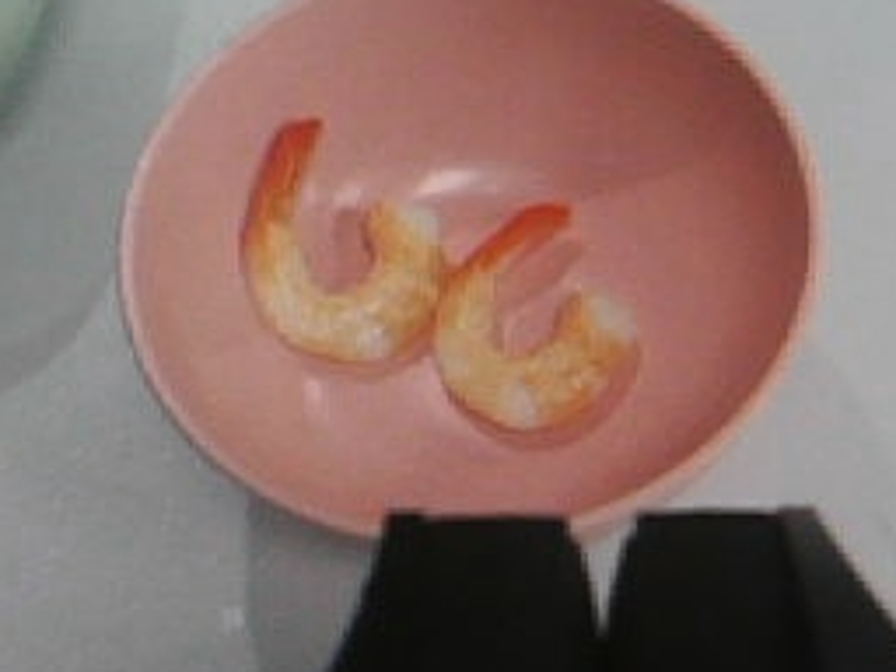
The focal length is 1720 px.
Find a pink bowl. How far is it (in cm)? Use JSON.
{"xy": [477, 85], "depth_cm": 38.1}
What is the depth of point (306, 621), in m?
0.351
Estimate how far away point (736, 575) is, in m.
0.110
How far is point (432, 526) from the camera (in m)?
0.112
